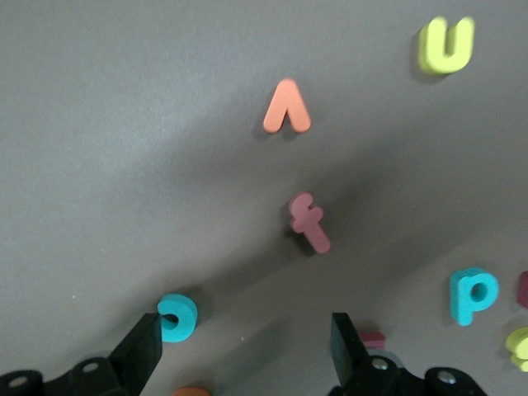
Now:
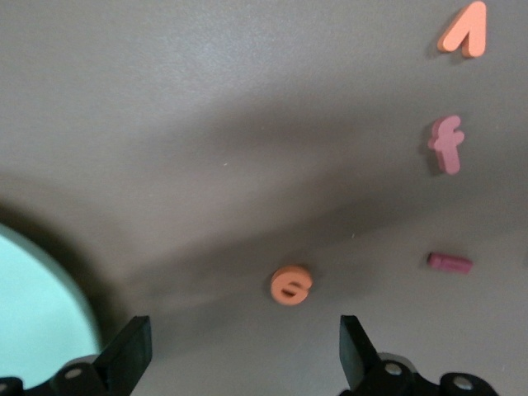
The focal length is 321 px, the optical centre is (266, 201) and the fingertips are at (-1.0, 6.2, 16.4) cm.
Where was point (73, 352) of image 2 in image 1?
out of view
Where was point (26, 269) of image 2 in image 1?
out of view
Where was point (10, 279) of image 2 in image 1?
out of view
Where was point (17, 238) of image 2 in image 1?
out of view
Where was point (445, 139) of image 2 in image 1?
[303, 218]
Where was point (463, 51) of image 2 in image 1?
[291, 128]
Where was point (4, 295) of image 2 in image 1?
out of view
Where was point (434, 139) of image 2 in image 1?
[292, 220]
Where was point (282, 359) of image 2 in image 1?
out of view
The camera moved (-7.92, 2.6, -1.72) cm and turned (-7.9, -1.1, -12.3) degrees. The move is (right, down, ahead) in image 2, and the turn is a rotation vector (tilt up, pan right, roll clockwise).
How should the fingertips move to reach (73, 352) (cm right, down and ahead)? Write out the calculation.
Same point in image 1: out of view, so can't triangulate
Depth by eye ≈ 21.7 cm
Right of the camera ≈ -13.2 cm
Down from the camera ≈ 10.4 cm
Offset = (right, down, depth) − fingertips = (-13.2, 10.4, 21.7) − (-1.0, 6.2, 16.4) = (-12.2, 4.2, 5.3) cm
Between the fingers? no
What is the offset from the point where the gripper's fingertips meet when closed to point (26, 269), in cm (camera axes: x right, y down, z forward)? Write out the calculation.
Same point in image 1: out of view, so can't triangulate
Depth by eye ≈ 19.8 cm
Right of the camera ≈ -15.0 cm
Down from the camera ≈ 4.2 cm
Offset = (right, down, depth) − fingertips = (-15.0, 4.2, 19.8) − (-1.0, 6.2, 16.4) = (-14.0, -2.0, 3.4) cm
Between the fingers? no
